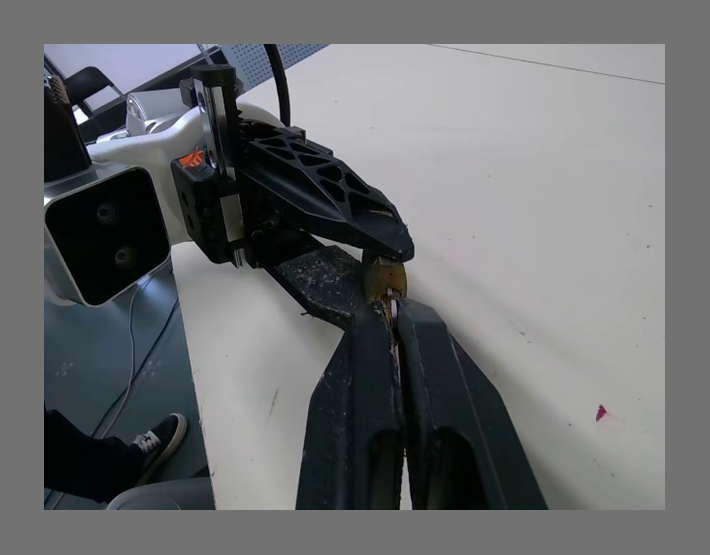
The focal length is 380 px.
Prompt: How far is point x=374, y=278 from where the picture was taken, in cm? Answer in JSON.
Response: {"answer_cm": 11.6}

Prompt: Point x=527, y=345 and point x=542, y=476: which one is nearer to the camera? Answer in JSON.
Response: {"answer": "point x=542, y=476"}

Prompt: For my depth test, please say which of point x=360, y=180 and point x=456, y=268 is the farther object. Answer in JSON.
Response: {"answer": "point x=456, y=268"}

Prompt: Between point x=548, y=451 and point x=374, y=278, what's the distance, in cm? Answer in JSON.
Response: {"answer_cm": 10.4}

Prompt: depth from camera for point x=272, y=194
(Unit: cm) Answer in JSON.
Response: {"answer_cm": 12.6}

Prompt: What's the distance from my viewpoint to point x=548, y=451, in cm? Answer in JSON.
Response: {"answer_cm": 14.9}

